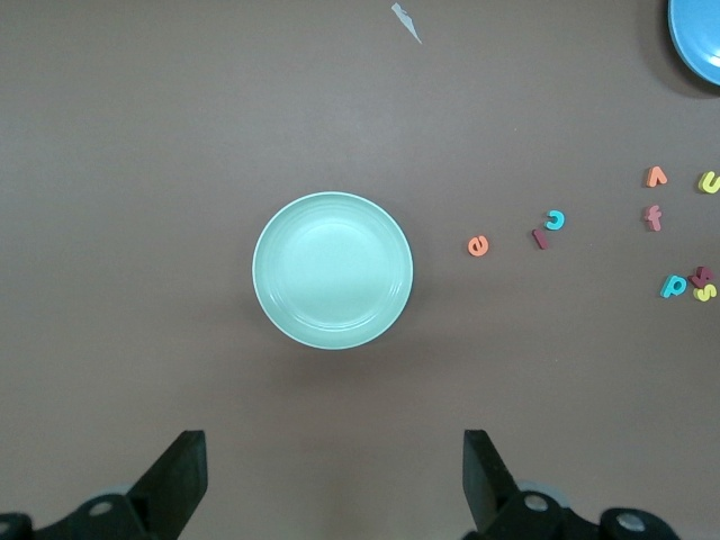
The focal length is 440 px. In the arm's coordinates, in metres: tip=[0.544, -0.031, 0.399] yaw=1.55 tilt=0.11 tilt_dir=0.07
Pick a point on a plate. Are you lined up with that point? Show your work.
Plate: pixel (333, 258)
Where the gripper would land: (351, 262)
Offset right in the image ~ -0.023 m
Offset up in the image ~ 0.006 m
Image right, in the arm's axes = (cos(yaw), sin(yaw)) = (cos(1.55), sin(1.55)) = (0.021, 1.000)
Image up, in the arm's axes = (-sin(yaw), cos(yaw)) = (-1.000, 0.021)
Move = offset right * image right + offset up * image up = -0.023 * (0.021, 1.000) + 0.006 * (-1.000, 0.021) = (-0.006, -0.023) m
Target = tip + move = (0.544, -0.031) + (-0.006, -0.023) = (0.538, -0.054) m
Distance to move = sqrt((-0.006)**2 + (-0.023)**2) = 0.024 m
Lined up (within 0.02 m)? 0.024 >= 0.02, so no
